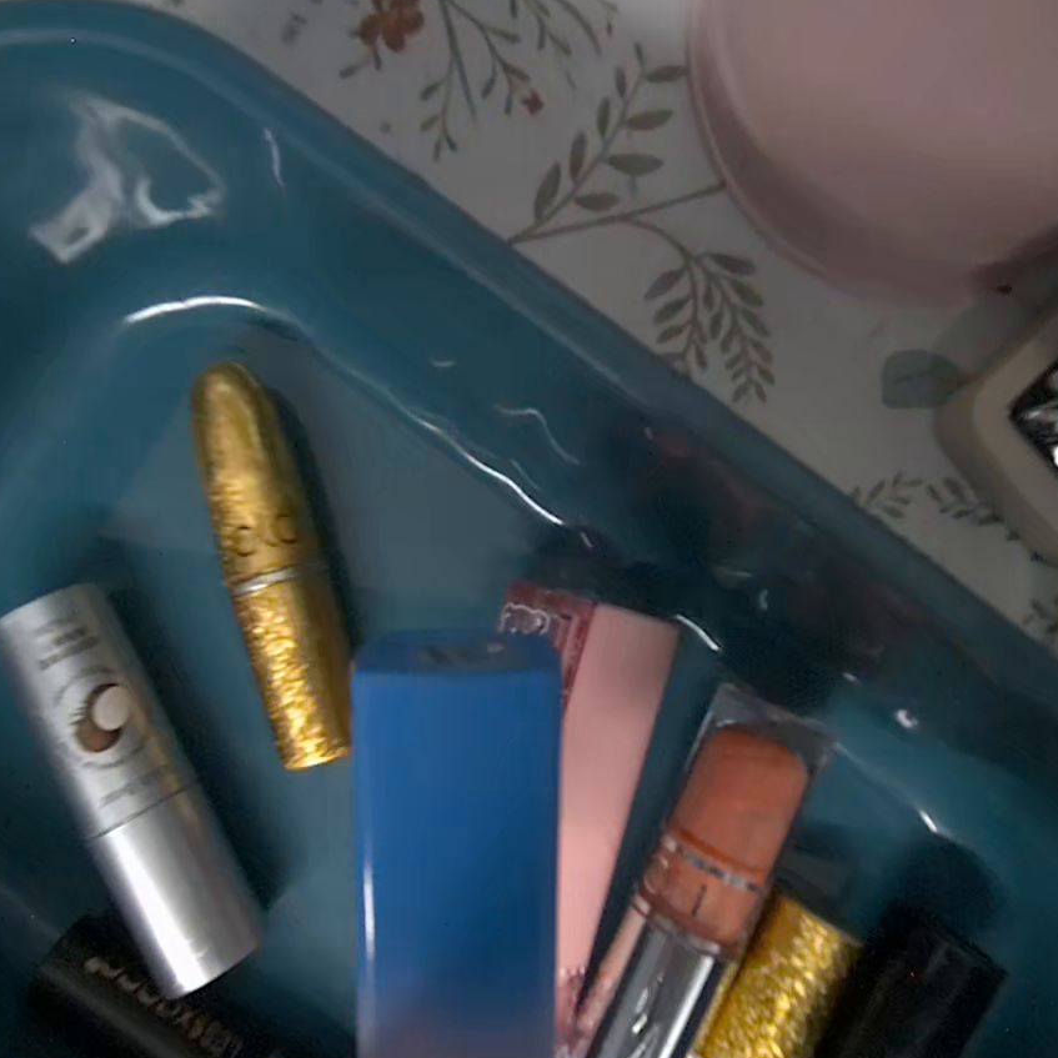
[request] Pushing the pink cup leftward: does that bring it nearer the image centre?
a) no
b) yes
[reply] b) yes
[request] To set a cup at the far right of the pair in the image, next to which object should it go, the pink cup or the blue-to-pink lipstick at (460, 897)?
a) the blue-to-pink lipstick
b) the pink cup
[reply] b) the pink cup
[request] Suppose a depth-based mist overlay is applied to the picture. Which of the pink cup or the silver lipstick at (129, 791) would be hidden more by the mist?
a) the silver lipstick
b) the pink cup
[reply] a) the silver lipstick
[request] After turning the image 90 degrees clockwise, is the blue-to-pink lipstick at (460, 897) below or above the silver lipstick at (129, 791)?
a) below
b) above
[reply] a) below
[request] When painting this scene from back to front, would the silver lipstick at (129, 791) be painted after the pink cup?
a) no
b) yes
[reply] a) no
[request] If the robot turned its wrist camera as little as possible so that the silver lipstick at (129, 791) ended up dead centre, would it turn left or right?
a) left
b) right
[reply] a) left
